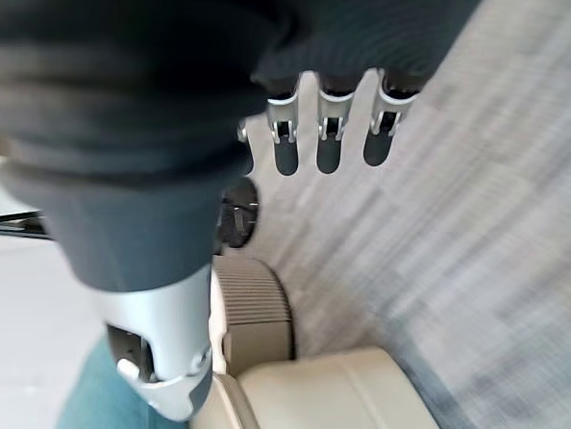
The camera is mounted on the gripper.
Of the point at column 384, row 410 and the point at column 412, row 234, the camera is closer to the point at column 384, row 410.
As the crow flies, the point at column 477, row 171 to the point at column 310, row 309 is 0.539 m.
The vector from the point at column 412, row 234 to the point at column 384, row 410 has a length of 0.366 m.
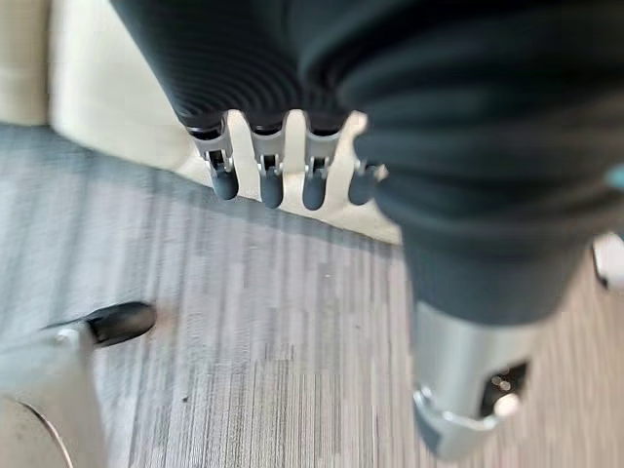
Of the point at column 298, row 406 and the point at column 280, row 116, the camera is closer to the point at column 280, row 116.
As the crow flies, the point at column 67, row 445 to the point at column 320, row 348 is 0.601 m.
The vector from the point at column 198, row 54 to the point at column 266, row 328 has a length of 0.694 m.
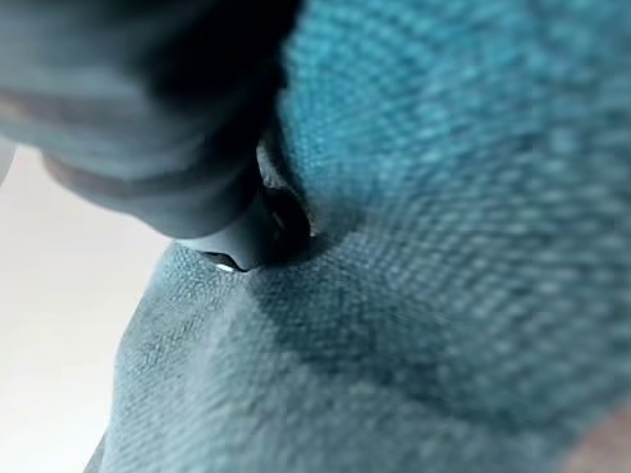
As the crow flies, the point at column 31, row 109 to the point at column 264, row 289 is 0.056 m.
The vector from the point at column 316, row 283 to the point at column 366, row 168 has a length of 0.025 m.
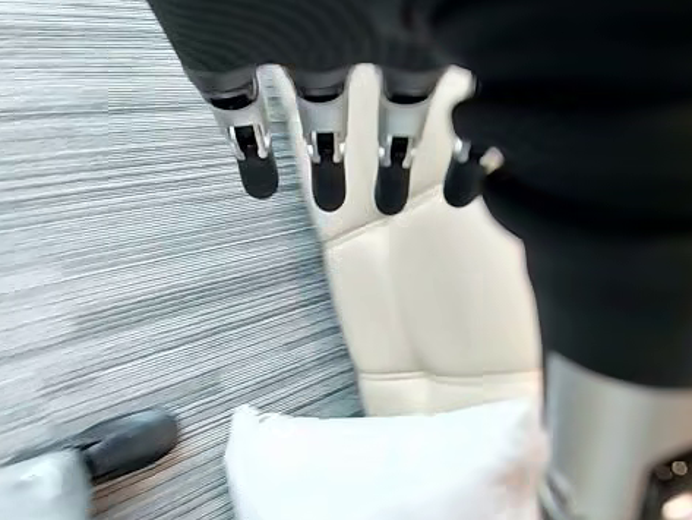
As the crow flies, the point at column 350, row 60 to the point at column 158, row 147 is 0.631 m.
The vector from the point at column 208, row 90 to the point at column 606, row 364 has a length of 0.094 m.
